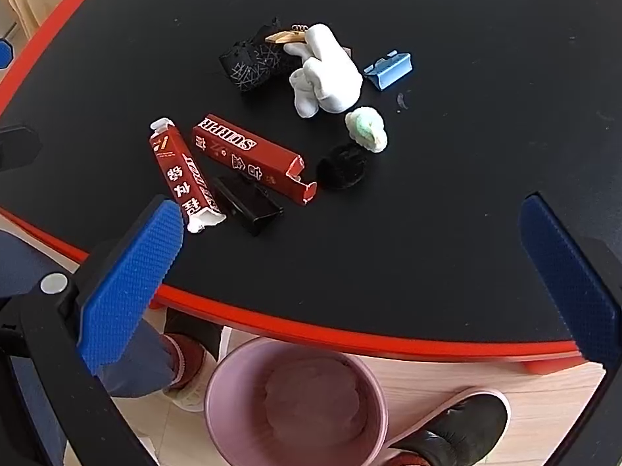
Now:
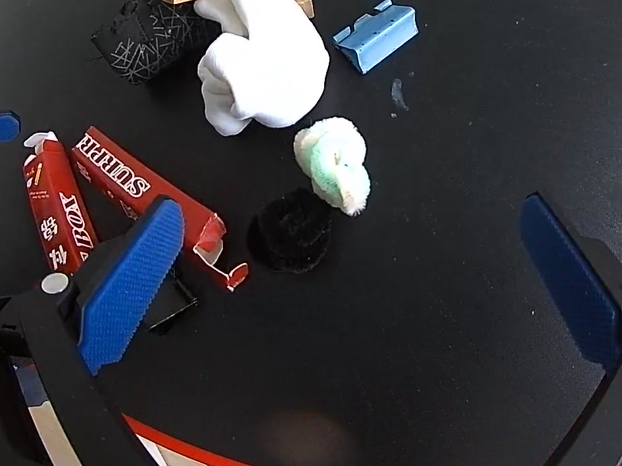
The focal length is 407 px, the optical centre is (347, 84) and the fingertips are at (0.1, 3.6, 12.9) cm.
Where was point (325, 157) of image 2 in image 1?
[364, 123]
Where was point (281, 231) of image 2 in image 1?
[341, 159]
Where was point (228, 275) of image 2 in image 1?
[305, 189]
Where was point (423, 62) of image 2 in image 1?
[415, 84]
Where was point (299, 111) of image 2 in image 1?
[348, 104]
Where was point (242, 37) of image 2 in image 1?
[319, 61]
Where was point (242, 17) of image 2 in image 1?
[316, 53]
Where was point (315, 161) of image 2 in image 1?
[358, 124]
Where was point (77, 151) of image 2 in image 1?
[198, 128]
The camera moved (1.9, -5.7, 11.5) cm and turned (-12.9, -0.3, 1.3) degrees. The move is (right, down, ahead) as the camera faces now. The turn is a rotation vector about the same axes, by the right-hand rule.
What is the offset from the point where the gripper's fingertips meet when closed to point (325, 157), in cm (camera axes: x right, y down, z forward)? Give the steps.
In image 1: (364, 123)
Lens distortion: small
With the camera's turn undone = (364, 123) rotated by (12.9, 0.3, -1.3) degrees = (366, 31)
Parallax in y = 31 - 157 = -126 px
Pixels from centre = 31 - 84 = -53 px
Depth = (focal length * move down - pixels from centre * move ahead) / parallax = (407 * (-5.7) - (-53) * 11.5) / (-126) = (-2319.9 - (-609.5)) / (-126) = -1710.4 / (-126) = 13.6 cm
Right of the camera = (x - centre x) * depth / focal length = (325 - 347) * 13.6 / 407 = -0.7 cm
Down from the camera = (y - centre y) * depth / focal length = (157 - 84) * 13.6 / 407 = 2.4 cm
Offset = (right, down, depth) - fingertips = (-0.7, 2.4, 13.6) - (0.1, 3.6, 12.9) = (-0.8, -1.2, 0.7) cm
Between the fingers? maybe
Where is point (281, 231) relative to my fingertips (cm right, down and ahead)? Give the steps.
In image 1: (341, 159)
Lens distortion: small
With the camera's turn undone = (341, 159) rotated by (12.9, 0.3, -1.3) degrees = (344, 67)
Parallax in y = 67 - 231 = -164 px
Pixels from centre = 67 - 84 = -17 px
Depth = (focal length * move down - pixels from centre * move ahead) / parallax = (407 * (-5.7) - (-17) * 11.5) / (-164) = (-2319.9 - (-195.5)) / (-164) = -2124.4 / (-164) = 13.0 cm
Right of the camera: about -2.2 cm
Down from the camera: about 5.0 cm
Offset = (right, down, depth) - fingertips = (-2.2, 5.0, 13.0) - (0.1, 3.6, 12.9) = (-2.3, 1.4, 0.1) cm
Between the fingers? maybe
